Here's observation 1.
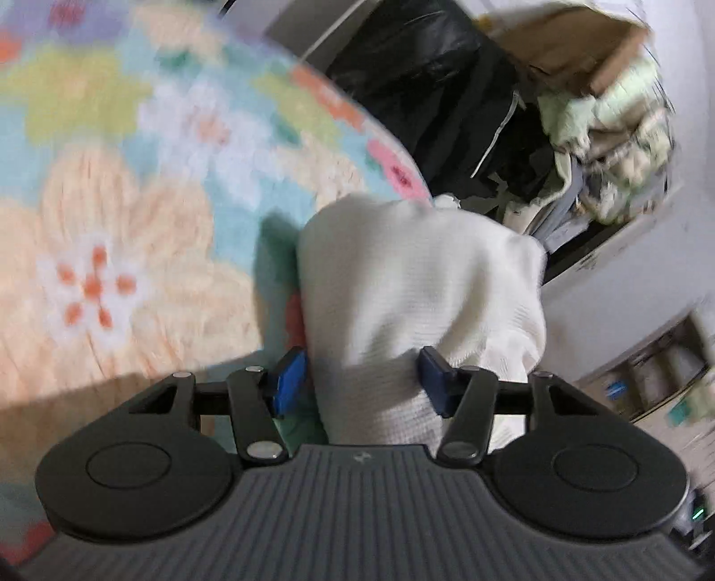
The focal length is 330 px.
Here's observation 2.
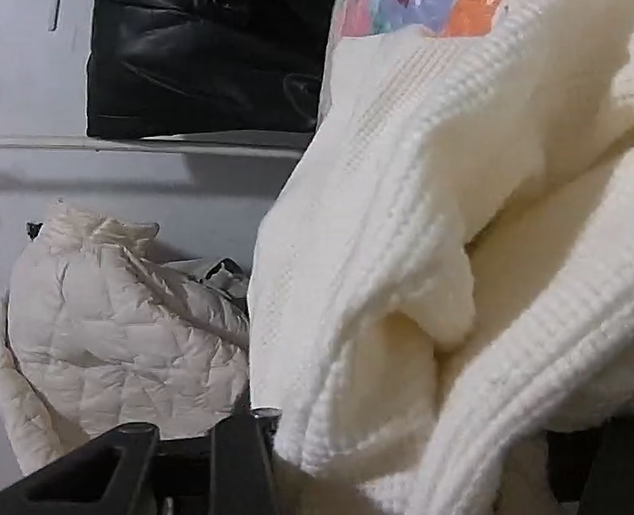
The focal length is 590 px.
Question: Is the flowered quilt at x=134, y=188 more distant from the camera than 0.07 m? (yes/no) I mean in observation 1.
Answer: yes

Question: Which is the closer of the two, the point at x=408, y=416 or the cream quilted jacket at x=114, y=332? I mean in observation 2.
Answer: It looks like the point at x=408, y=416 is nearer.

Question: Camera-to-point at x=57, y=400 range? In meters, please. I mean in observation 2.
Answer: It's about 1.019 m away.

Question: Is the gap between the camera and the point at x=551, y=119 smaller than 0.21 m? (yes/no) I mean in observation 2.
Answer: yes

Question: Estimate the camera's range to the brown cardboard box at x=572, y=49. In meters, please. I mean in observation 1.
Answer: Somewhere near 0.663 m.

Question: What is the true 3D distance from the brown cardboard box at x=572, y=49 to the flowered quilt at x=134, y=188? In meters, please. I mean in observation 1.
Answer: I get 1.138 m.

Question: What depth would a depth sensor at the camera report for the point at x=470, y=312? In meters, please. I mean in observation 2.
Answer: That's 0.088 m.

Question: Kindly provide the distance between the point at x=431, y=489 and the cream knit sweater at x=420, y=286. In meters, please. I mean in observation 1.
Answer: My estimate is 0.112 m.

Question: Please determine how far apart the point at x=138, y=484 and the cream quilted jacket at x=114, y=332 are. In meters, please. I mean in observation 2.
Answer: Estimated: 0.930 m.

